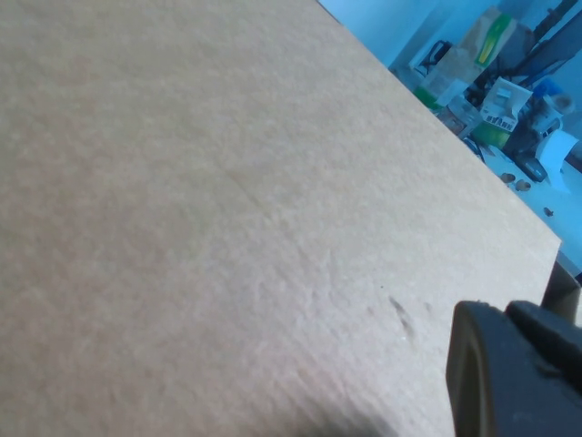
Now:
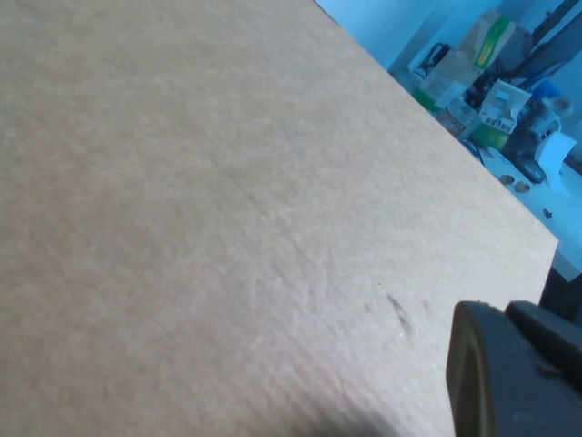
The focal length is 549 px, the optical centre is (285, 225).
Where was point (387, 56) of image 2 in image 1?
[389, 55]
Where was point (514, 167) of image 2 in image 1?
[515, 166]
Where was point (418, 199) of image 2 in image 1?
[421, 201]
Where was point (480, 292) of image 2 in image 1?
[482, 294]
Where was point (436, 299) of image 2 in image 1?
[439, 302]
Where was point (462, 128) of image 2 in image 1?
[463, 126]
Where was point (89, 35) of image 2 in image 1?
[93, 37]
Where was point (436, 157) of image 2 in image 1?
[439, 157]
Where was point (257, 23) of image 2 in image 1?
[260, 23]
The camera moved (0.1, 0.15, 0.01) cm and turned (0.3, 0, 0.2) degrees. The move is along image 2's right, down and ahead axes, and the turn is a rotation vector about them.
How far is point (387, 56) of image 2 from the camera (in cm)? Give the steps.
Same point in image 1: (389, 55)
Lens distortion: small
Corrected for the turn = (389, 55) rotated by (-0.3, 0, -0.2) degrees = (388, 58)
Shift in y = 58 - 56 = 2 px, too small to triangulate
Estimated depth ~ 134.4 cm
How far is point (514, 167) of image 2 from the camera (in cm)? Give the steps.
Same point in image 1: (515, 166)
Lens distortion: small
Corrected for the turn = (515, 166) rotated by (-0.3, 0, -0.2) degrees = (515, 168)
Shift in x = 515 - 514 = 1 px, too small to triangulate
Estimated depth ~ 146.6 cm
